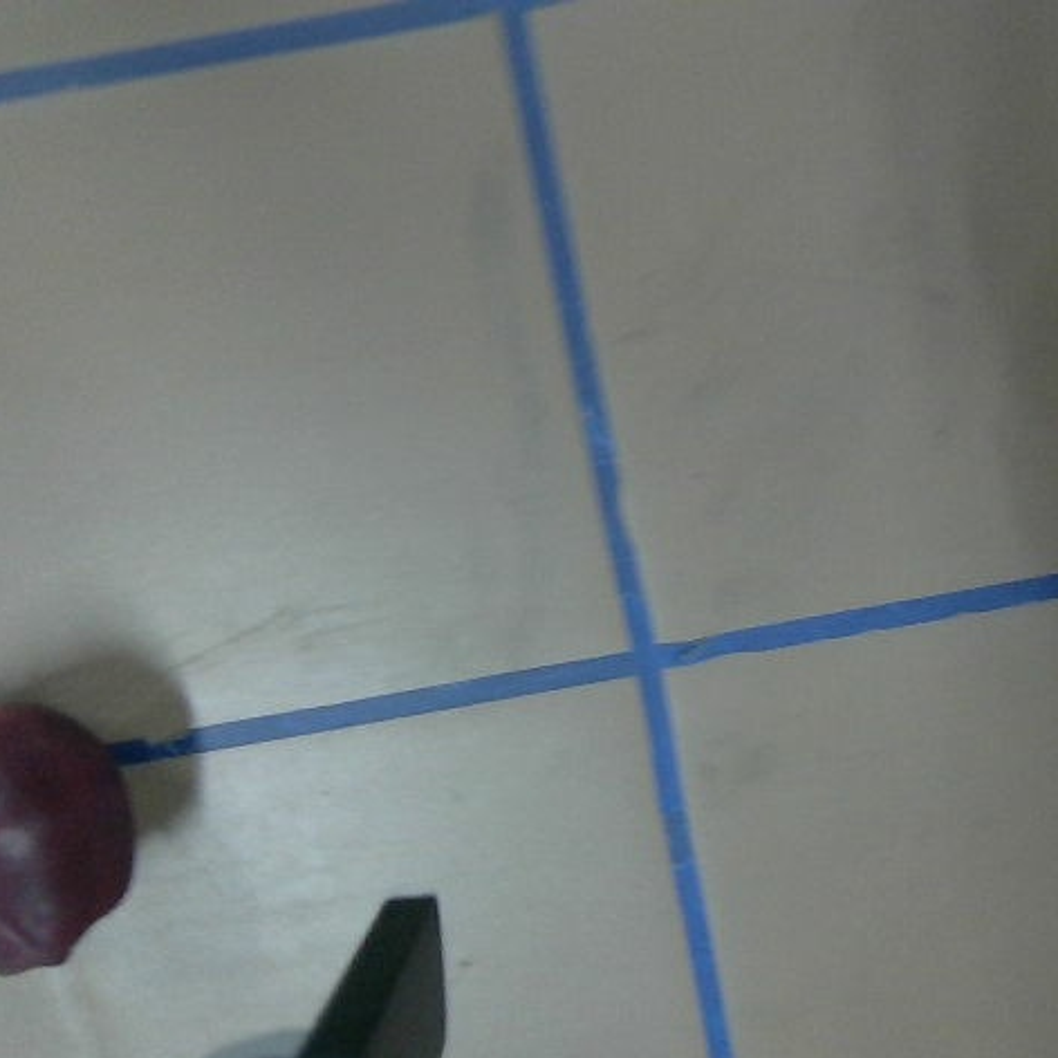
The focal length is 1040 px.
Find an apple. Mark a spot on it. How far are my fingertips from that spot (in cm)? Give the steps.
Where the fingertips would meet: at (751, 913), depth ≈ 16.0 cm
Apple: at (45, 839), depth ≈ 34.5 cm
Ahead = object depth - fingertip depth = 34.5 - 16.0 = 18.5 cm
Right of the fingertips ≈ -22.1 cm
Down from the fingertips ≈ 4.3 cm
Total distance = √(ahead² + right² + down²) = √(18.5² + (-22.1)² + 4.3²) = 29.1 cm
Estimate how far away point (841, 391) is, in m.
0.375
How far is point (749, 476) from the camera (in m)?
0.378
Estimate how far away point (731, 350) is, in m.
0.370
